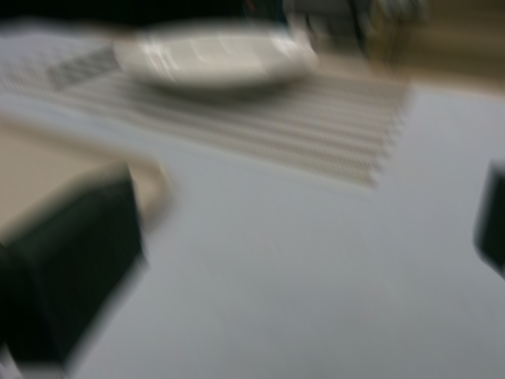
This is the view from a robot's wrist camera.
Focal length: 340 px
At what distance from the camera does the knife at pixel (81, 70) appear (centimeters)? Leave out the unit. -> 44.1
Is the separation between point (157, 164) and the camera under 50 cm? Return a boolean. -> true
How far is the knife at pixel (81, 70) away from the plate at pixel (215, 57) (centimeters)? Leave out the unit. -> 16.4
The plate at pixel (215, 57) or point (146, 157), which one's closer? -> point (146, 157)
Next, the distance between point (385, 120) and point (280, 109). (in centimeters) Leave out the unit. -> 10.1
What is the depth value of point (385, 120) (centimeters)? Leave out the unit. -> 30.7
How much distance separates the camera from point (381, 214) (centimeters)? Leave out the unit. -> 20.5
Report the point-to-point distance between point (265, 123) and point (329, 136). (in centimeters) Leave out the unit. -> 5.9
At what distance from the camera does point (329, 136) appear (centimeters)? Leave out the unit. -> 28.7
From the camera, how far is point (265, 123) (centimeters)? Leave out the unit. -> 31.0
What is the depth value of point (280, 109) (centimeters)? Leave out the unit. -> 33.5
